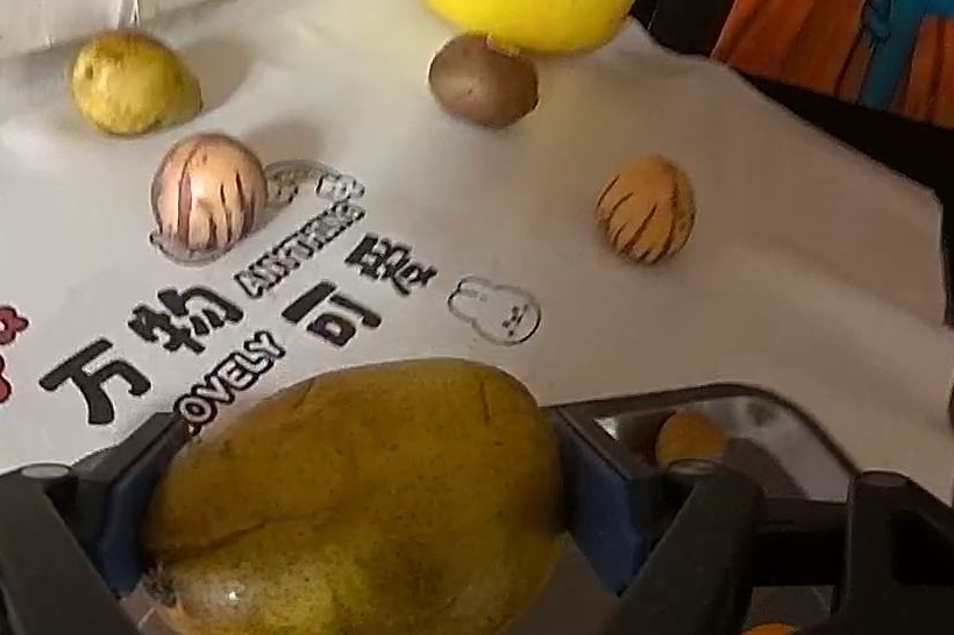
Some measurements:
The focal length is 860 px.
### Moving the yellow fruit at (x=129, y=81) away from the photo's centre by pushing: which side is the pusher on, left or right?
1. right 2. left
1. right

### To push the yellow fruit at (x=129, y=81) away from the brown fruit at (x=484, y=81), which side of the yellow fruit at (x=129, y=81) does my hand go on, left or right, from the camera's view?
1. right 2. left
1. right

